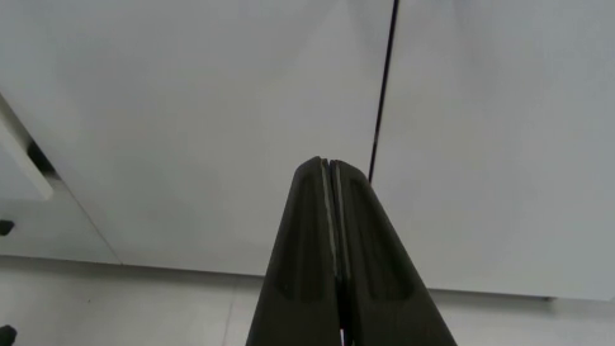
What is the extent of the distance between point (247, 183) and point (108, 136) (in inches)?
6.59

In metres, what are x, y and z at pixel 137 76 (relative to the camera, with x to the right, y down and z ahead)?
(-0.163, -0.092, 0.399)

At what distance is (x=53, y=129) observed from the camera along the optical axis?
45.7 cm

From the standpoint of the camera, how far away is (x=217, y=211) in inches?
22.20

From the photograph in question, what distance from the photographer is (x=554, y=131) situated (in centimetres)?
43.3

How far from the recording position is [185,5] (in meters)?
0.343

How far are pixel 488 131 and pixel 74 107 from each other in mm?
432

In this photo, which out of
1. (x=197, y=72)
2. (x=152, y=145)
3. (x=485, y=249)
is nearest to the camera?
(x=197, y=72)

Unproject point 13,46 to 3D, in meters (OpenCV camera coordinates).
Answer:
(-0.269, -0.116, 0.377)

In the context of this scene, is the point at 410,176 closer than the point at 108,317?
Yes

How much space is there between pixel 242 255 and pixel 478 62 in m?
0.440

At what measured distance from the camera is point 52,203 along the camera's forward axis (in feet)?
1.867

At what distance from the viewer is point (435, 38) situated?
1.181ft

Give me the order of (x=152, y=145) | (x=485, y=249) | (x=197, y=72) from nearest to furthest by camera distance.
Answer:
1. (x=197, y=72)
2. (x=152, y=145)
3. (x=485, y=249)

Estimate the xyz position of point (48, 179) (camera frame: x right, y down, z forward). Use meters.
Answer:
(-0.334, 0.009, 0.529)

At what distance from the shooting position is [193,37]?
0.365m

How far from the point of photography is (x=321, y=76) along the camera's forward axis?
39.3cm

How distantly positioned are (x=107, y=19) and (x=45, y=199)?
1.037 ft

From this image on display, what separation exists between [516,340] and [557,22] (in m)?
0.553

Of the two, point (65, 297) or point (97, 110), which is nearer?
point (97, 110)

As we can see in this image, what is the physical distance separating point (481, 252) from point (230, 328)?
42.6 cm

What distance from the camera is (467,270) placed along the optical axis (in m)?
0.665
